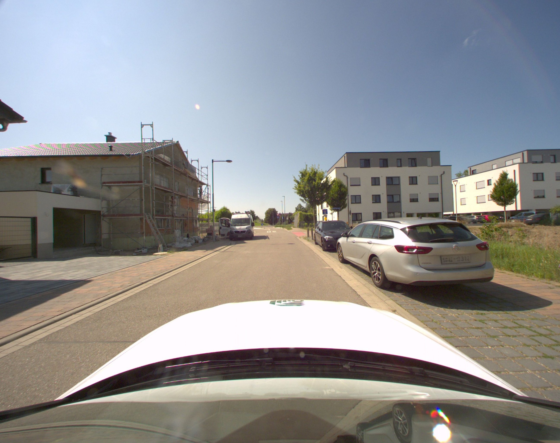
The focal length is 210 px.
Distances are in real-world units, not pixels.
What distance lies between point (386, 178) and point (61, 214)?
37.8 m

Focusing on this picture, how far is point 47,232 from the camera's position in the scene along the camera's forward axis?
10.1 meters

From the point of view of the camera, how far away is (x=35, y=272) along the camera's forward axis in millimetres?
6708

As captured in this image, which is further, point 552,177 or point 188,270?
point 552,177

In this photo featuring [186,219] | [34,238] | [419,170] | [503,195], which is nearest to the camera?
[34,238]

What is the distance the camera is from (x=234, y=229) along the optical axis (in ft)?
61.3

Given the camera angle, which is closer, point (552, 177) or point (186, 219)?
point (186, 219)

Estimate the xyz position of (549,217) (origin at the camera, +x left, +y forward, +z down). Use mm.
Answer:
(-29634, 23380, -287)

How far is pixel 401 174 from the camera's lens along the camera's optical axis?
34.2m

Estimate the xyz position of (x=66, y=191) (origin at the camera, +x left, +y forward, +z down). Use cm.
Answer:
(1329, 1277, -171)

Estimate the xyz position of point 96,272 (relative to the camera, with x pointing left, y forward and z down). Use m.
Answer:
(5.80, 6.47, 1.60)

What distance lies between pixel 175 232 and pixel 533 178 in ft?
178

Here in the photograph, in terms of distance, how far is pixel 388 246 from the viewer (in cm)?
425

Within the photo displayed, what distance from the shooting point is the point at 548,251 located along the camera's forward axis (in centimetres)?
504

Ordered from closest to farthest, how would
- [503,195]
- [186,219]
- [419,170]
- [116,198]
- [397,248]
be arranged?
[397,248] → [116,198] → [186,219] → [503,195] → [419,170]

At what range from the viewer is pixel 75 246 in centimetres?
1366

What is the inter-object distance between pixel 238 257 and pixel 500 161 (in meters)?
53.8

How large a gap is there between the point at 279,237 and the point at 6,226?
55.1ft

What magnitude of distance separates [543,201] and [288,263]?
169ft

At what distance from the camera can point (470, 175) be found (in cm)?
4382

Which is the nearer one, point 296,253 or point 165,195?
point 296,253

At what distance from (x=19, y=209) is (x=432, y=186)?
146 feet

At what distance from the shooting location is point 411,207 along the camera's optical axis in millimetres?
34128
